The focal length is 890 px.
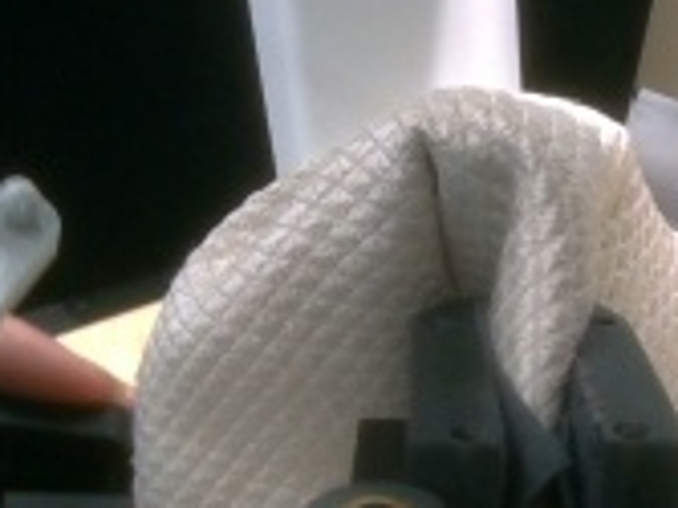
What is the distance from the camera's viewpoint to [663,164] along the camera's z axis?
7.869 feet

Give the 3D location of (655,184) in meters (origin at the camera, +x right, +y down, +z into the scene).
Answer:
(0.846, -0.184, 2.292)

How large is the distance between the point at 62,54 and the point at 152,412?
81.7cm

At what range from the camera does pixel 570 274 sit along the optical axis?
0.300 ft

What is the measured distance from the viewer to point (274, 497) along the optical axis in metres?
0.113

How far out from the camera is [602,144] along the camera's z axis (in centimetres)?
9.4

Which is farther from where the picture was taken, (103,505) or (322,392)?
(103,505)

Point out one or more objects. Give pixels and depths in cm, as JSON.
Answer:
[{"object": "cloth", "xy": [326, 355], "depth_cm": 10.1}]

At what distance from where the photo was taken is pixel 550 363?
88mm

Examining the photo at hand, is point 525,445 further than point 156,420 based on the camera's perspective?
No

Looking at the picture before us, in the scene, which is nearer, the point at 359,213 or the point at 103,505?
the point at 359,213

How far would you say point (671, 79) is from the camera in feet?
5.958

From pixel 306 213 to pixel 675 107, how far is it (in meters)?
2.967

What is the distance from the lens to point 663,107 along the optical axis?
2814mm

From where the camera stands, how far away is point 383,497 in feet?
0.227

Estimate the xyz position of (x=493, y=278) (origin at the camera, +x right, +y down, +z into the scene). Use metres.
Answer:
(0.018, 0.003, 0.099)

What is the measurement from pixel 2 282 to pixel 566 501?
0.071m
